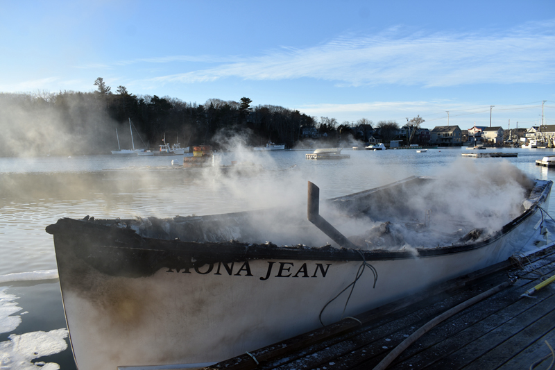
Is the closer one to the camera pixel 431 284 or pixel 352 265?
pixel 352 265

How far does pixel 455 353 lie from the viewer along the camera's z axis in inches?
125

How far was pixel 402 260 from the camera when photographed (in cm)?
388

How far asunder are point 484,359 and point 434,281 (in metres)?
1.52

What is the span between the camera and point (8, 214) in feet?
35.4

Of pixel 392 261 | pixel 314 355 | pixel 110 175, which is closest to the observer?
pixel 314 355

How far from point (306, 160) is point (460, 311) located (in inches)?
1934

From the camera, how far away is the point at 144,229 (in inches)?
154

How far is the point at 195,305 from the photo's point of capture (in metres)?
3.11

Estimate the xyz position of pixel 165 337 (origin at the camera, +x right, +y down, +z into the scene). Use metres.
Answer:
(-1.07, 1.46, 3.16)

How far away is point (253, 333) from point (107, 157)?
64.2 m

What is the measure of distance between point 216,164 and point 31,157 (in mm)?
38689

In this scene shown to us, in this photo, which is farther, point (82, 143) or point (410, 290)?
point (82, 143)

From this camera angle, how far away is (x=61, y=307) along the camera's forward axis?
4945 millimetres

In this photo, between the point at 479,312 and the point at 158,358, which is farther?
the point at 479,312

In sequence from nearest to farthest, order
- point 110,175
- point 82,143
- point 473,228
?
1. point 473,228
2. point 110,175
3. point 82,143

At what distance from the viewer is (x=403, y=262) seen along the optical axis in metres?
3.92

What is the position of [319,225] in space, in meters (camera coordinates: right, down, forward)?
(0.49, 0.48, 3.84)

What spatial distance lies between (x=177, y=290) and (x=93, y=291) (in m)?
0.73

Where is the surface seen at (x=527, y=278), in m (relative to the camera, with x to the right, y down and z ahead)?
(3.78, 1.41, 5.00)

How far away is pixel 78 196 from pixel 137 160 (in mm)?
37177

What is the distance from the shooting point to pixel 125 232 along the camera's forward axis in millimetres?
2811

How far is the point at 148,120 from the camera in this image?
73.2 meters
